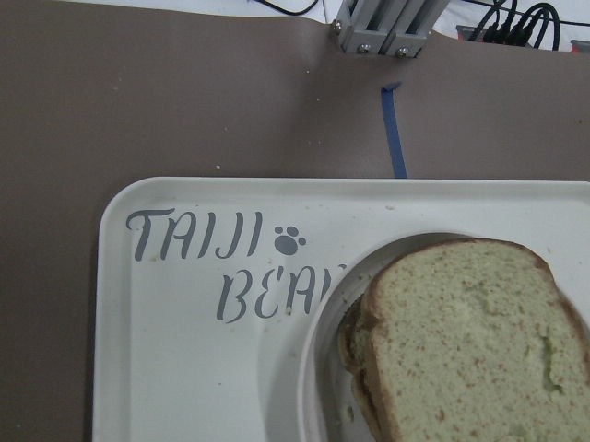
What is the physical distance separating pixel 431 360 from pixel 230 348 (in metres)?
0.11

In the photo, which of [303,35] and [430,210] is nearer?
[430,210]

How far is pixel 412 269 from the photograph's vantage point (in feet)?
0.70

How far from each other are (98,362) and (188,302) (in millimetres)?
54

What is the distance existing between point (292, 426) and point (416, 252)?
0.380ft

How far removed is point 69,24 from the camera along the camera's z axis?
29.1cm

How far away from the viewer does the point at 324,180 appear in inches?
11.17

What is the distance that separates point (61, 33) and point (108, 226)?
0.482 feet

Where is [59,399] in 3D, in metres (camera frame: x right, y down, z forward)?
(-0.119, 0.088, 0.215)

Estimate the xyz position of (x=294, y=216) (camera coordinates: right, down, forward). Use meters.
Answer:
(-0.001, -0.004, 0.277)

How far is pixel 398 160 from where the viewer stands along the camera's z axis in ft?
1.03

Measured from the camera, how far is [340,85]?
327 millimetres

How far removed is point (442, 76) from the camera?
13.98 inches

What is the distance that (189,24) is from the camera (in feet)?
1.03

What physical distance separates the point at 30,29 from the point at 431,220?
0.30 metres

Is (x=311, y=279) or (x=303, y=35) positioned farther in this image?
(x=303, y=35)

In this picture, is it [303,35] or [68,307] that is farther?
[303,35]

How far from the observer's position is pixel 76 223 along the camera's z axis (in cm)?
24.7

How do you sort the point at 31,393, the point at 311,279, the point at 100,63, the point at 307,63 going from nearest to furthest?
the point at 31,393 → the point at 311,279 → the point at 100,63 → the point at 307,63

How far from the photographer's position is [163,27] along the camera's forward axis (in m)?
0.31

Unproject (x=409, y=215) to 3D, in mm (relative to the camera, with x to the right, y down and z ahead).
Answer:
(80, -5, 299)

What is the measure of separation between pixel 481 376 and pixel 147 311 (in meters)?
0.17

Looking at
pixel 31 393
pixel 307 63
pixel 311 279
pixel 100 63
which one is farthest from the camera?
pixel 307 63
